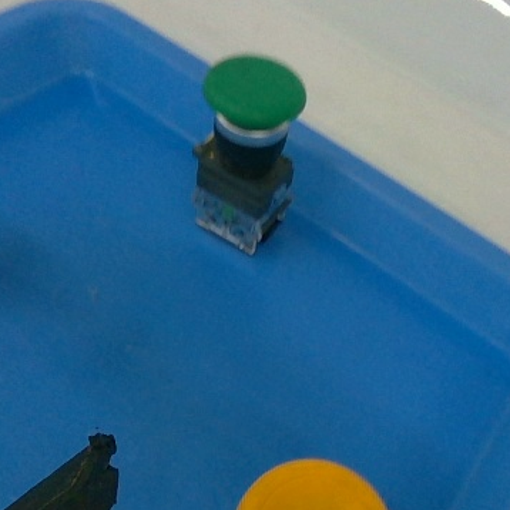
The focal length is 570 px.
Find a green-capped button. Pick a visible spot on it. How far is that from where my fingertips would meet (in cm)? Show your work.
Where the fingertips would meet: at (345, 465), depth ≈ 10.1 cm
Green-capped button: at (255, 93), depth ≈ 21.0 cm
Ahead = object depth − fingertip depth = 21.0 − 10.1 = 10.9 cm
Right of the fingertips ≈ -2.4 cm
Down from the fingertips ≈ -11.4 cm
Distance = √(ahead² + right² + down²) = √(10.9² + (-2.4)² + (-11.4)²) = 16.0 cm
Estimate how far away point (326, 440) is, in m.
0.225
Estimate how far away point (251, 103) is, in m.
0.208
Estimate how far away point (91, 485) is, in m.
0.087
